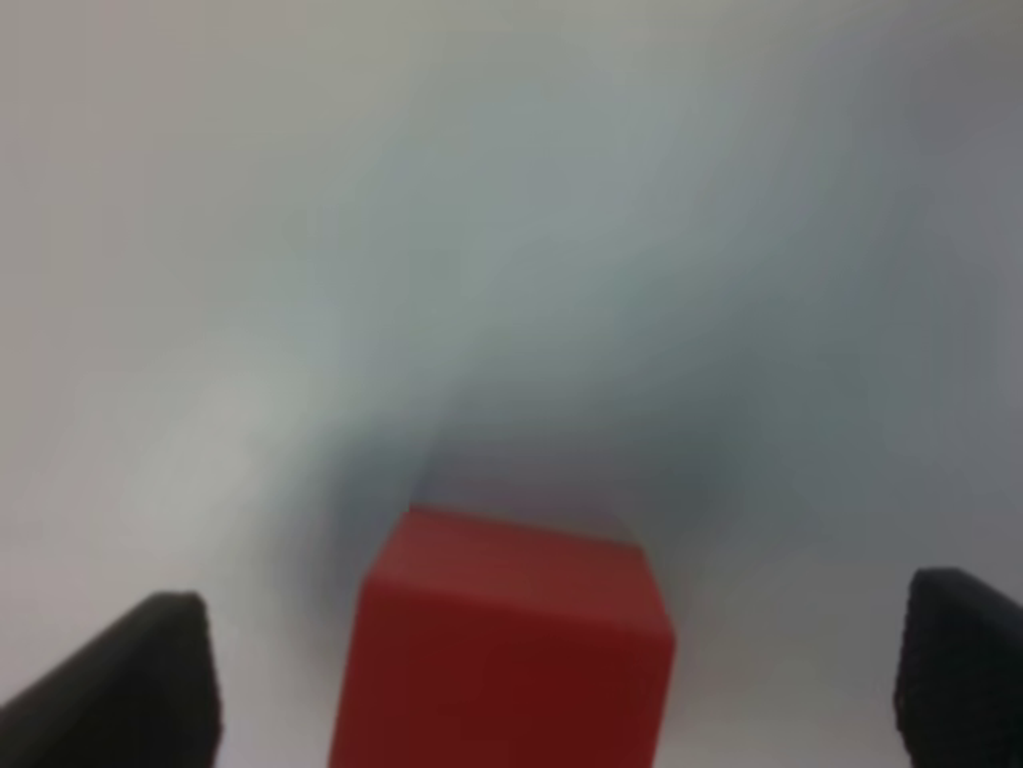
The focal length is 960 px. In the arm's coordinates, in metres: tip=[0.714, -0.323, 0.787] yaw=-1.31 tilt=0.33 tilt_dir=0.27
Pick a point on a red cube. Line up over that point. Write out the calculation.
Red cube: at (513, 647)
Spot straight below the gripper: (543, 621)
Offset right in the picture ≈ -0.003 m
Offset up in the picture ≈ -0.004 m
Picture right, in the arm's axes = (cos(yaw), sin(yaw)) = (cos(-1.31), sin(-1.31)) = (0.258, -0.966)
Picture up, in the arm's axes = (-sin(yaw), cos(yaw)) = (0.966, 0.258)
Move = offset right × picture right + offset up × picture up = -0.003 × (0.258, -0.966) + (-0.004) × (0.966, 0.258) = (-0.005, 0.002) m
Target = tip + move = (0.714, -0.323) + (-0.005, 0.002) = (0.709, -0.321) m
Distance to move = √((-0.005)² + 0.002²) = 0.005 m
Already lined up (within 0.02 m)? 0.005 < 0.02, so yes
